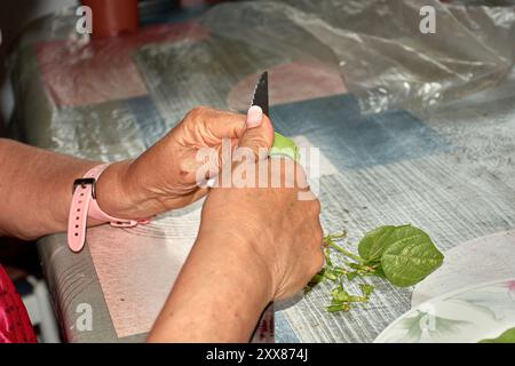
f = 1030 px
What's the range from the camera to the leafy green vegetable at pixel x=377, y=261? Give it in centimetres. 79.9 centimetres
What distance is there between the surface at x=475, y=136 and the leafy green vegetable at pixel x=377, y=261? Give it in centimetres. 24.2 centimetres
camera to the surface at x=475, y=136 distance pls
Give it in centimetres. 98.4 centimetres
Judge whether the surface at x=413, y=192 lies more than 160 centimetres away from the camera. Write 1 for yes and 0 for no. 0
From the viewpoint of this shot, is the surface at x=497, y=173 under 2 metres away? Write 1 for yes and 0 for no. 1
